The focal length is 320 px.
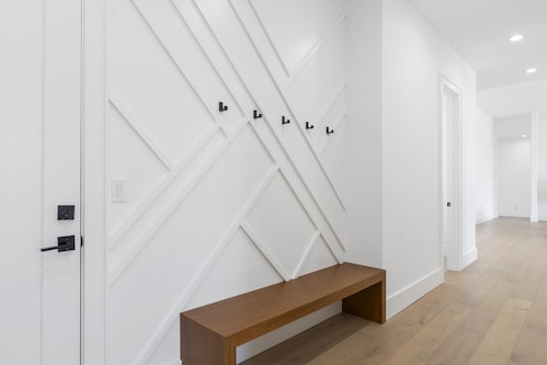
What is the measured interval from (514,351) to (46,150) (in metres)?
3.27

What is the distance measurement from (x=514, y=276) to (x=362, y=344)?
301 centimetres

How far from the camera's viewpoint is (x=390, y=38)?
313 centimetres

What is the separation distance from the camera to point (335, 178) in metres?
3.10

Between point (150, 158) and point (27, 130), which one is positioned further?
point (150, 158)

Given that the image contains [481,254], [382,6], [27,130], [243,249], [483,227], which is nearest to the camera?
[27,130]

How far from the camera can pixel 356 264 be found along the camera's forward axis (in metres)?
3.10

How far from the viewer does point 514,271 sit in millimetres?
4592

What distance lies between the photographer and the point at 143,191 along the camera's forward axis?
1.70 m

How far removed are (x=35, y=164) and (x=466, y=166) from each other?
5.27m

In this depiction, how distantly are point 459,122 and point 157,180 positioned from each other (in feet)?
14.6

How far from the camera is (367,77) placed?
10.1ft

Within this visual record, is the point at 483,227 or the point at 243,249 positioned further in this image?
the point at 483,227

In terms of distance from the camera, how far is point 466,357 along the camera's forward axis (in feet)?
7.69

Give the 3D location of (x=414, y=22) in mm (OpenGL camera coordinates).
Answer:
(1492, 1708, -3604)

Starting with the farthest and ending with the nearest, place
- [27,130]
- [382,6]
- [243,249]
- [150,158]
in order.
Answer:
[382,6] → [243,249] → [150,158] → [27,130]

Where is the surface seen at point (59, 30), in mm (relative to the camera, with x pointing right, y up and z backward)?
(-993, 707, -1421)

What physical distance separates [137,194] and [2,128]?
0.65m

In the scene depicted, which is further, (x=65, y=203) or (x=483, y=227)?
(x=483, y=227)

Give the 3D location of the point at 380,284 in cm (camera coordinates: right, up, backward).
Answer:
(92, -88, -286)

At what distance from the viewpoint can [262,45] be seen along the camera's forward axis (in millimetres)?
2386

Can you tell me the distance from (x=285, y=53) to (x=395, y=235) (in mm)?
1954

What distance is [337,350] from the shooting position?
2399mm
